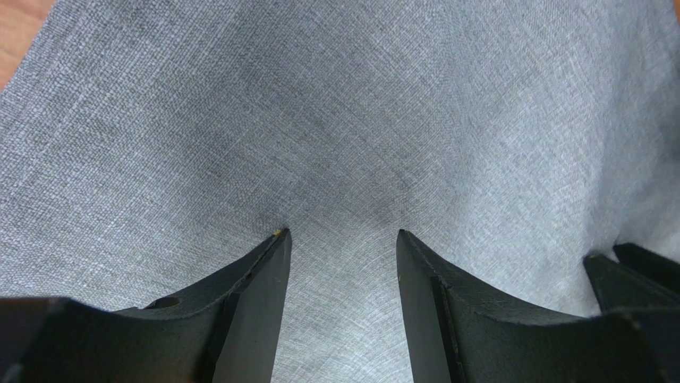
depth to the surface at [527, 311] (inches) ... 2.6
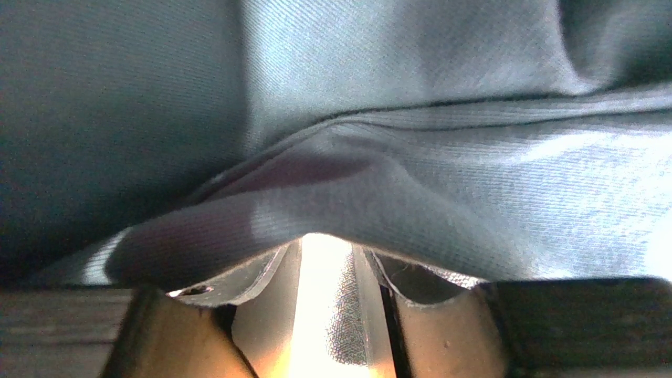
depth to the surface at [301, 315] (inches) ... 5.1
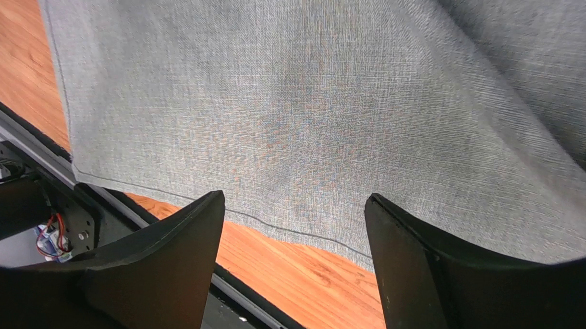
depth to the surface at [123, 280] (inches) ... 2.6
